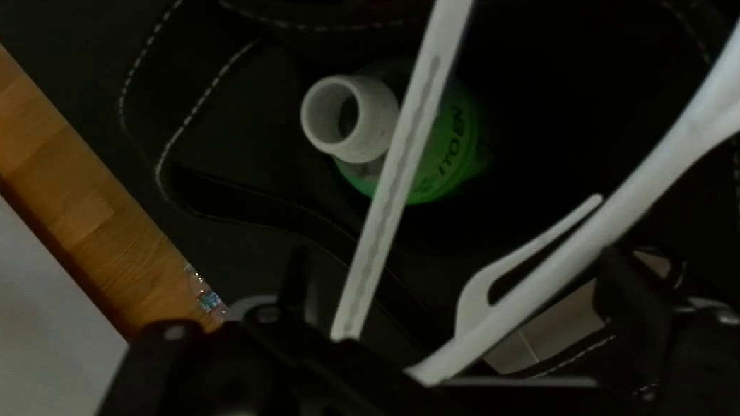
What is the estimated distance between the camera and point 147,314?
0.98 m

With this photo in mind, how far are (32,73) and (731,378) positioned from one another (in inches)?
20.87

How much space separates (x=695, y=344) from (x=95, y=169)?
3.286ft

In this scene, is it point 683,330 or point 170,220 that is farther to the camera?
point 170,220

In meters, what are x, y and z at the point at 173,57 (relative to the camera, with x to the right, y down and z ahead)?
(-0.070, -0.054, 0.183)

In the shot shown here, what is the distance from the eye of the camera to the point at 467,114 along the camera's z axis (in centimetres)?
20.6

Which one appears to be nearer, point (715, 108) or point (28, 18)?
point (715, 108)

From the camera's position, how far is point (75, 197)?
3.076 ft

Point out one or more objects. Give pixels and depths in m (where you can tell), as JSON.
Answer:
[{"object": "hanger", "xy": [398, 167]}, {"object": "bottle", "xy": [446, 157], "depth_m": 0.205}]

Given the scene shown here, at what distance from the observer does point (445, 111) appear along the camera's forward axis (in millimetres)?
196

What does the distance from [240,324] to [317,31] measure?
0.305ft

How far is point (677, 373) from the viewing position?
9.2 cm

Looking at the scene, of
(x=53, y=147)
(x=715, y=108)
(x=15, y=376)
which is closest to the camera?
(x=715, y=108)

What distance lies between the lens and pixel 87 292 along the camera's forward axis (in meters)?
0.97

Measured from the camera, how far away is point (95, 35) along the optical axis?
442 mm

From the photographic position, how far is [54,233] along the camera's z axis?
951 millimetres

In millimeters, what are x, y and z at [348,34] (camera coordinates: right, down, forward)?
(-7, -54, 161)

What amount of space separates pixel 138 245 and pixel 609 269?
37.25 inches
